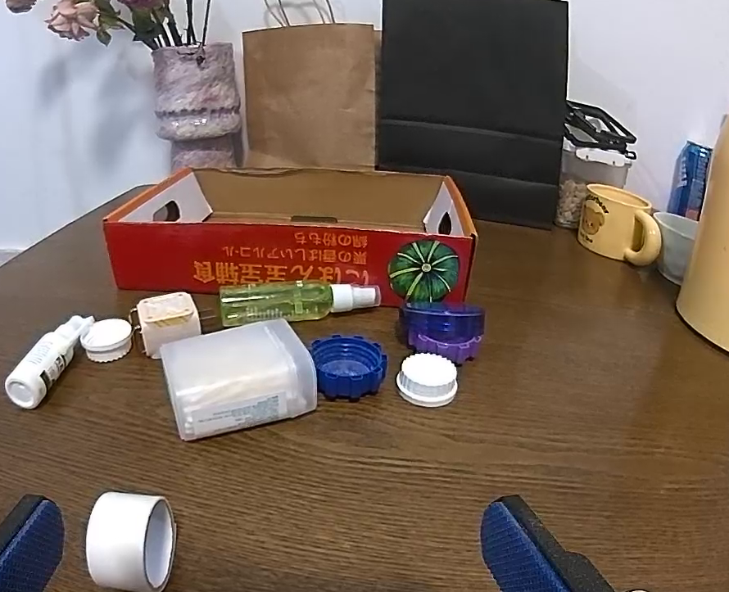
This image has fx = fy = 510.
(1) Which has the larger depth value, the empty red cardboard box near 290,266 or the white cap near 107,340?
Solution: The empty red cardboard box.
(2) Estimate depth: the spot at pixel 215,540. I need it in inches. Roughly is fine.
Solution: 8 in.
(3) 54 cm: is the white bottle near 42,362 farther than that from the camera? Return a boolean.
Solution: False
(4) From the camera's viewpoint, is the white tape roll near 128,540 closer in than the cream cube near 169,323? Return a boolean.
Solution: True
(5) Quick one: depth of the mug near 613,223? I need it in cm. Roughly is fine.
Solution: 58 cm.
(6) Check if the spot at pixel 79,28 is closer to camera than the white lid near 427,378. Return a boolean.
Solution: False
